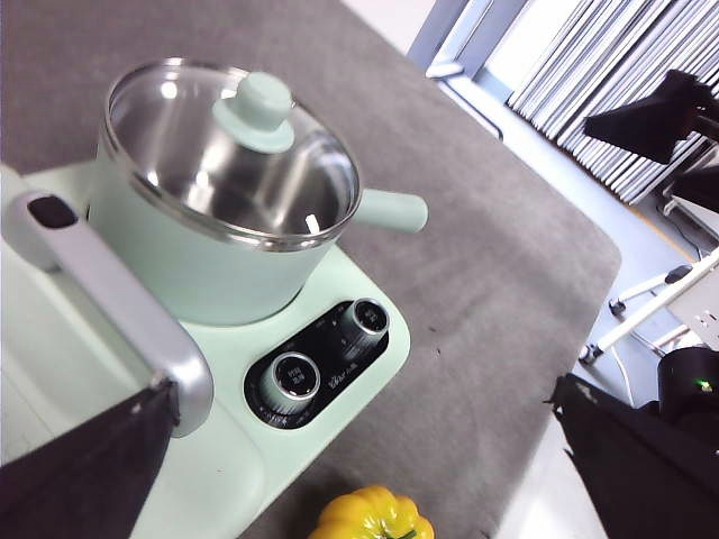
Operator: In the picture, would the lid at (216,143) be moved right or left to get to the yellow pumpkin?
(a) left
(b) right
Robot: b
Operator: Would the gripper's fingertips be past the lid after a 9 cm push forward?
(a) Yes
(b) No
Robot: b
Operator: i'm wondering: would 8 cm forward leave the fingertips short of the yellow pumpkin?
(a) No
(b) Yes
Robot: b
